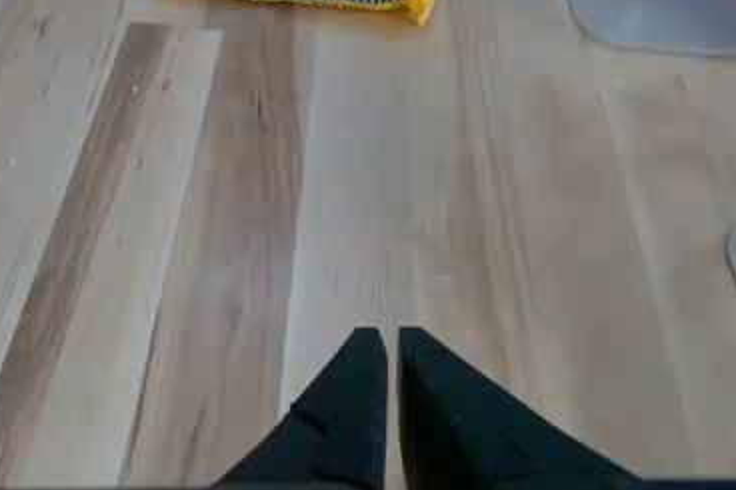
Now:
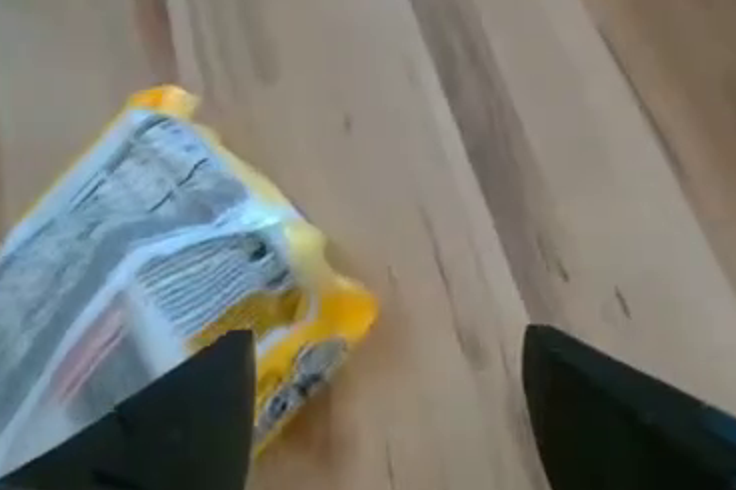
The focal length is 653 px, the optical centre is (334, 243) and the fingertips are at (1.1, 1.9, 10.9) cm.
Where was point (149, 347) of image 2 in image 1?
out of view
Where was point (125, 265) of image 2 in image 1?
out of view
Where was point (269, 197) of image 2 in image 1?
out of view
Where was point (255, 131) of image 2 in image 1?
out of view
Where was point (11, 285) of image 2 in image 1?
out of view
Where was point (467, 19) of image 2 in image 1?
[84, 249]
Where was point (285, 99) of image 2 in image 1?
out of view
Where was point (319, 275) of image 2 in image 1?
out of view
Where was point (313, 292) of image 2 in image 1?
out of view
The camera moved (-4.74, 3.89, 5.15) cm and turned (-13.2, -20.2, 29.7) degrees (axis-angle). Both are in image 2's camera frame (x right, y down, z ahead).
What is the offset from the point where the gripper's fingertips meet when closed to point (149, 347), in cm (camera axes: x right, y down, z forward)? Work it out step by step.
Match in image 1: out of view, so can't triangulate
Depth ~ 16.9 cm
Right of the camera = (x - centre x) * depth / focal length = (149 - 334) * 16.9 / 653 = -4.8 cm
Down from the camera = (y - centre y) * depth / focal length = (347 - 243) * 16.9 / 653 = 2.7 cm
Offset = (right, down, depth) - fingertips = (-4.8, 2.7, 16.9) - (1.1, 1.9, 10.9) = (-5.9, 0.8, 6.0) cm
If I closed now, would that point be between the fingertips? no
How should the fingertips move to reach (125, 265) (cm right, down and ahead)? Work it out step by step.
Match in image 1: out of view, so can't triangulate
Depth ~ 18.5 cm
Right of the camera = (x - centre x) * depth / focal length = (125 - 334) * 18.5 / 653 = -5.9 cm
Down from the camera = (y - centre y) * depth / focal length = (265 - 243) * 18.5 / 653 = 0.6 cm
Offset = (right, down, depth) - fingertips = (-5.9, 0.6, 18.5) - (1.1, 1.9, 10.9) = (-7.0, -1.3, 7.6) cm
If I closed now, would that point be between the fingertips? no
